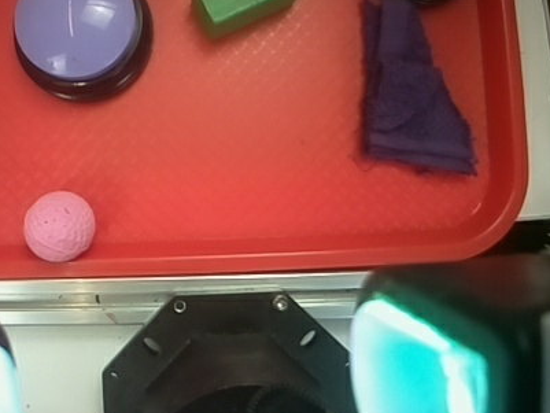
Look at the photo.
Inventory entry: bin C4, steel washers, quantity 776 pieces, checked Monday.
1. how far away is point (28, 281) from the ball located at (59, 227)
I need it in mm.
roughly 56 mm
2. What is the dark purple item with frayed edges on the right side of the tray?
It is a folded piece of cloth.
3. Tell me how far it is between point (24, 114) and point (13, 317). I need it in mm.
That's roughly 136 mm.
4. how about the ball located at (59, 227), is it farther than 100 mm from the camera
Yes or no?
yes
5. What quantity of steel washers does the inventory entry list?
The entry lists 776 pieces of steel washers.
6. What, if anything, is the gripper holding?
Nothing at all
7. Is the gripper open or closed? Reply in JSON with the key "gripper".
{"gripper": "open"}
